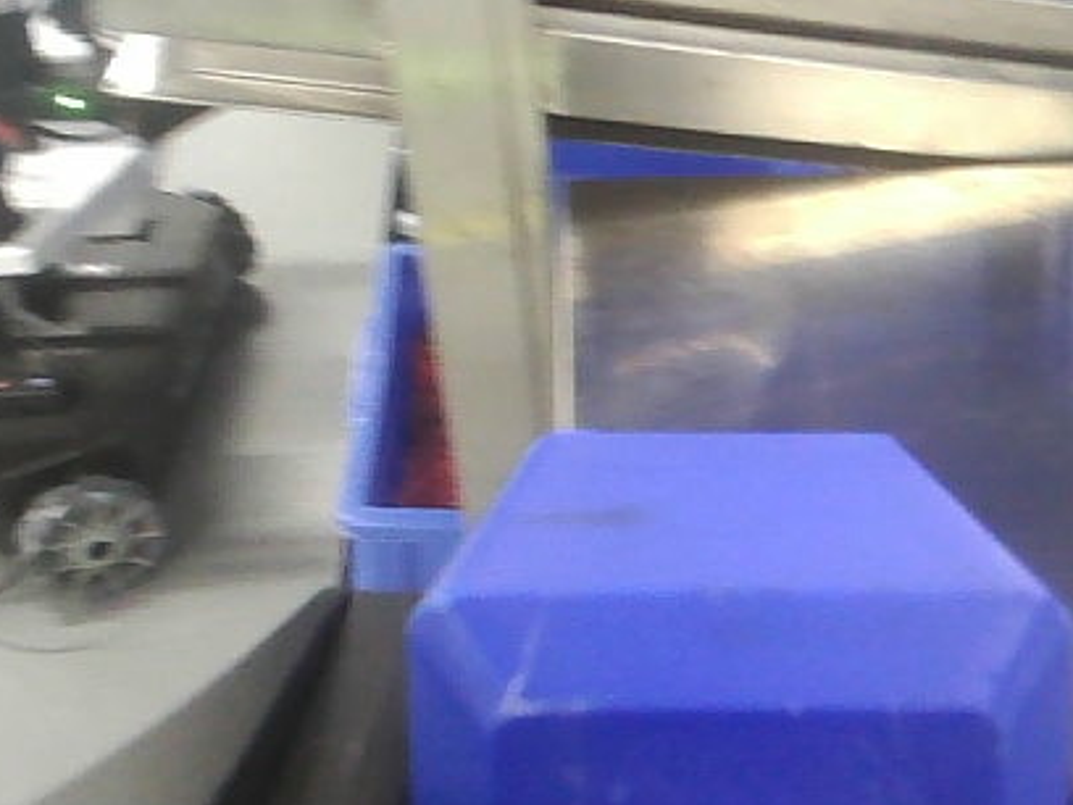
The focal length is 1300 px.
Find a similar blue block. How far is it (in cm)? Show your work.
Location: (742, 693)
Edge pixels: (414, 773), (1069, 773)
Span in pixels = 1069 - 414 = 655 px
True span: about 4.2 cm
Distance from the camera = focal length * true span / span in pixels = 1300 * 4.2 / 655 = 8.3 cm
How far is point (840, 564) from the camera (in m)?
0.09
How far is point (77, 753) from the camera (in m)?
1.31
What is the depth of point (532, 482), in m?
0.12
